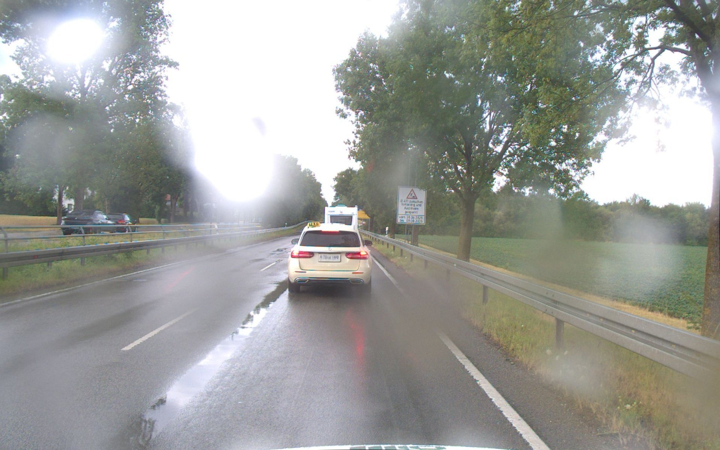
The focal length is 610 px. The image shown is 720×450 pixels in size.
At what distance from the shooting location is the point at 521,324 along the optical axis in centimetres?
894

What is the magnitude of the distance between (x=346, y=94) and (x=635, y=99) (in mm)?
17269

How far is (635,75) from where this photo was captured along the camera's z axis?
13.1 metres

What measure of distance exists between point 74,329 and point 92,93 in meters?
54.3

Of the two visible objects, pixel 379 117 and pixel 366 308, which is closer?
pixel 366 308

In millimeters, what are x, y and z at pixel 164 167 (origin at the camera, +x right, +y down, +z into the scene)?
(-25872, -6636, 77948)

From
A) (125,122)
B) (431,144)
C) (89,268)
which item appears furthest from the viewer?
(125,122)

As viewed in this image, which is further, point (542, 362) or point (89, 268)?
point (89, 268)

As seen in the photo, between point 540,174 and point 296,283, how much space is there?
14.2 m

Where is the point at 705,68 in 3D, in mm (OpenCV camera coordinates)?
(5841, -2513, 10418)

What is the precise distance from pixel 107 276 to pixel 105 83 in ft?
146

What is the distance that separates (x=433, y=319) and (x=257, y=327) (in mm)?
2876

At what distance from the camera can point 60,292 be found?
1460 centimetres

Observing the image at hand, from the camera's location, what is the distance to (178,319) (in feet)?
31.1

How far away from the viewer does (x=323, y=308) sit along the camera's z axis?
11.3 m

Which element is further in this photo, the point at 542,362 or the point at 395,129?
the point at 395,129

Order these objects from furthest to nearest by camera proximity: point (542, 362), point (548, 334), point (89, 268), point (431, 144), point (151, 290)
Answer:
point (431, 144), point (89, 268), point (151, 290), point (548, 334), point (542, 362)

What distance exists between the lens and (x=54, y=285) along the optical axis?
548 inches

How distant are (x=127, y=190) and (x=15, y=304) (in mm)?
64485

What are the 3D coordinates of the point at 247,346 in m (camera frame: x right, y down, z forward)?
(-1.47, 1.49, 7.55)

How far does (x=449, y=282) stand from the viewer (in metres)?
15.1

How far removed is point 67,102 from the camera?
5547 cm

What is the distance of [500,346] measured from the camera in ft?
25.2
